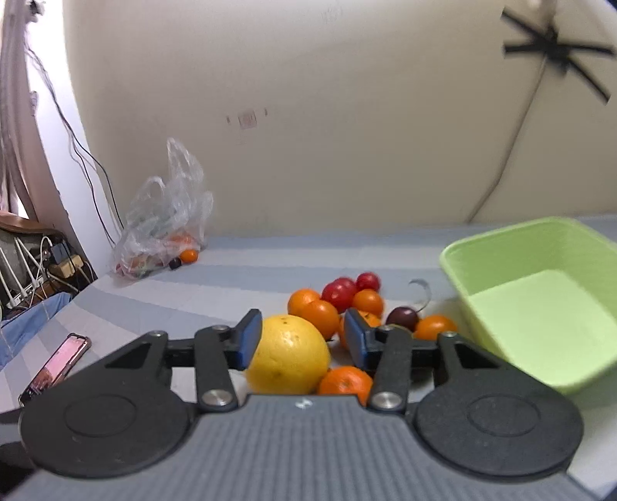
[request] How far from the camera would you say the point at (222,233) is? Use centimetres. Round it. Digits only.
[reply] 56
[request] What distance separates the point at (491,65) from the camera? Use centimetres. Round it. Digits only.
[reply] 24
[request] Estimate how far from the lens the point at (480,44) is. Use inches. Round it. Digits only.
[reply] 9
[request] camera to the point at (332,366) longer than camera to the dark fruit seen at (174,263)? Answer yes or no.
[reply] no
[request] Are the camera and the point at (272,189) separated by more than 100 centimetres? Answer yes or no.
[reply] no
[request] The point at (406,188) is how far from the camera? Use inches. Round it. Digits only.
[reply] 15
